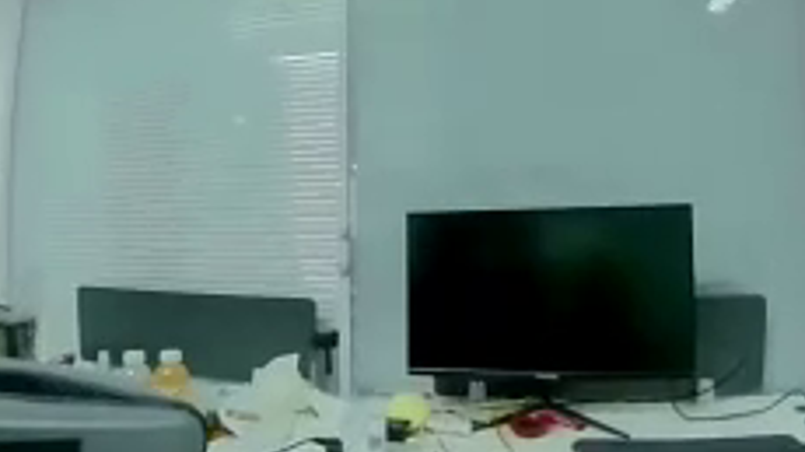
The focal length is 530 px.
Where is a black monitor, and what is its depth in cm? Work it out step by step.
Position in the image: (509, 292)
Edges: (410, 295), (693, 290)
Span in pixels = √((693 - 410)² + (295 - 290)²) = 283 px
True span ≈ 61.6 cm
Distance = focal length × true span / span in pixels = 530 × 61.6 / 283 = 115.4 cm
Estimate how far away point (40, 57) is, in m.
1.636
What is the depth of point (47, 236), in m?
1.606
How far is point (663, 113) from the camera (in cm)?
120.6
